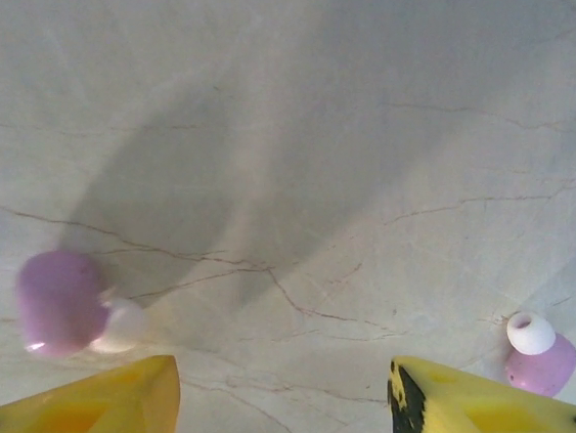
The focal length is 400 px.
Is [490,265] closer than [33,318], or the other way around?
[33,318]

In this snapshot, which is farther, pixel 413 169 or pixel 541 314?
pixel 541 314

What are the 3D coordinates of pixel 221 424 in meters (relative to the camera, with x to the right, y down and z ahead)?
(-0.019, 0.058, 0.110)

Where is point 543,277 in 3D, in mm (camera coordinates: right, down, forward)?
(78, 19, 123)

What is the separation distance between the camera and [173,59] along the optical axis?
3.03 inches

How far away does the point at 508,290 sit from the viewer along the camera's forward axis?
0.396 feet

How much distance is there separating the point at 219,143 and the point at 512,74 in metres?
0.07

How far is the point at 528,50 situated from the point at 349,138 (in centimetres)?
4.8

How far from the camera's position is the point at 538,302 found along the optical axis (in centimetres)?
12.6

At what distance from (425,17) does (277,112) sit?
1.47 inches

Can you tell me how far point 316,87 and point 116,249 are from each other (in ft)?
0.18

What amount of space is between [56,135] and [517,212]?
114mm

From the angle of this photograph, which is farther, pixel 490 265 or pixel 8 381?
pixel 490 265

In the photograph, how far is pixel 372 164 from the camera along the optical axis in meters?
0.10

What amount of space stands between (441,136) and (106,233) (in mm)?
80

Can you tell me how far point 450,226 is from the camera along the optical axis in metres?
0.11

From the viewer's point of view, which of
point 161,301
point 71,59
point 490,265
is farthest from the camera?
point 490,265

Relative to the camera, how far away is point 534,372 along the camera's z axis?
121 millimetres

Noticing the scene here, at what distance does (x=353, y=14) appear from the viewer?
0.271ft

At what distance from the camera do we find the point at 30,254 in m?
0.08

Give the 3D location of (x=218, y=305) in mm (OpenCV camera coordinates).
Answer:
(-17, 22, 97)

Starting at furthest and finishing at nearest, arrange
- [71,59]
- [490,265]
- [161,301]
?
[490,265], [161,301], [71,59]

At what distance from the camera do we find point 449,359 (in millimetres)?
124
